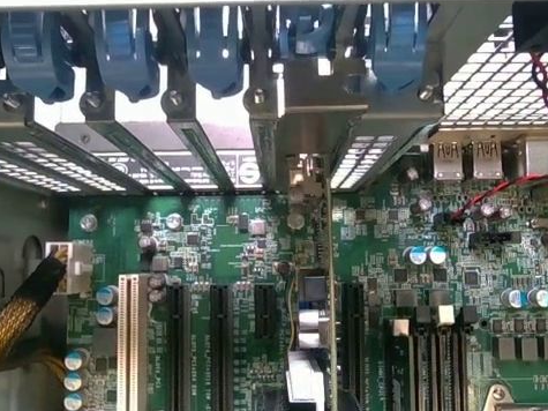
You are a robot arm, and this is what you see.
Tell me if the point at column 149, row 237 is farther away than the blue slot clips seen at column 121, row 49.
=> Yes
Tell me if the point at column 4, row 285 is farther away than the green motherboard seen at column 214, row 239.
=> No
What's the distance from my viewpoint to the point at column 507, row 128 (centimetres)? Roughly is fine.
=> Roughly 19 cm.
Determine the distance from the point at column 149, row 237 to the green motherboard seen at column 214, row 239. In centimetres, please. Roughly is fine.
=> I'd say 3 cm.
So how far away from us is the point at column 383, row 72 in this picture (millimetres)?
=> Its depth is about 103 mm.
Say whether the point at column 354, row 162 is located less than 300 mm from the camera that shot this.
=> Yes
